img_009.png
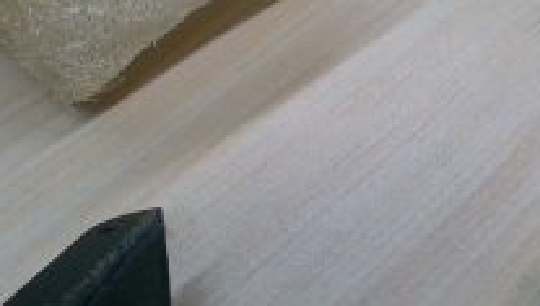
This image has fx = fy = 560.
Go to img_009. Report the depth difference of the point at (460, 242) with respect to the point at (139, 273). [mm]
It's 25 millimetres deeper.
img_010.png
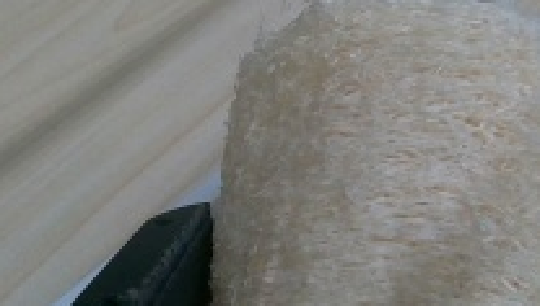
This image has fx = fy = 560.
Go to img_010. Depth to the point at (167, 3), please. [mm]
Estimated at 209 millimetres.
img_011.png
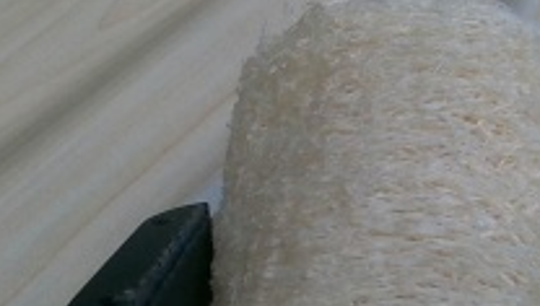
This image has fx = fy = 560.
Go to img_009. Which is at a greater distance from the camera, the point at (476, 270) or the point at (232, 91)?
The farther one is the point at (232, 91).
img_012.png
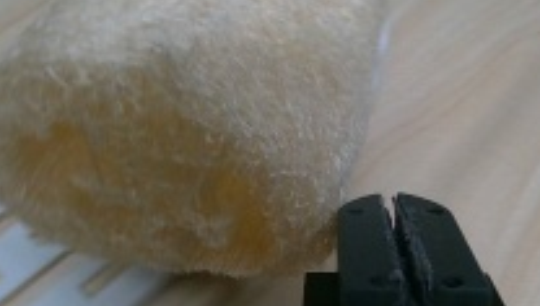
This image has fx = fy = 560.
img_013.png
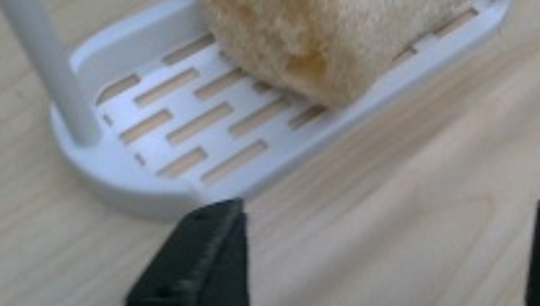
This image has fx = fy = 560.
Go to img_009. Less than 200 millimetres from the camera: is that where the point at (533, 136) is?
Yes
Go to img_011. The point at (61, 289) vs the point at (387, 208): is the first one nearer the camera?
No
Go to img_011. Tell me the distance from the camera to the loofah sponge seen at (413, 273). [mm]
About 60 millimetres.
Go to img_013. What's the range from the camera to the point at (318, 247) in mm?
Approximately 153 millimetres.
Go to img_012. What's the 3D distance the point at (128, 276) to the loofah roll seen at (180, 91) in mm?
63 millimetres
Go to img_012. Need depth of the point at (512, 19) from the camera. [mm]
178 millimetres, roughly.
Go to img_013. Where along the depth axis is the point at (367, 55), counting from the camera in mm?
Around 146 millimetres.
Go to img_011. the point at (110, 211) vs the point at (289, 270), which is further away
The more distant is the point at (110, 211).
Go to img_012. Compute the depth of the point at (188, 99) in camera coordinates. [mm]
I'd estimate 82 millimetres.
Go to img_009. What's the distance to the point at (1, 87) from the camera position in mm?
Estimated at 140 millimetres.
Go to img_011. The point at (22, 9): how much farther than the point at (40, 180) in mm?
36 millimetres more distance.
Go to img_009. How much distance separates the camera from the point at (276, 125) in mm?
126 millimetres or so.
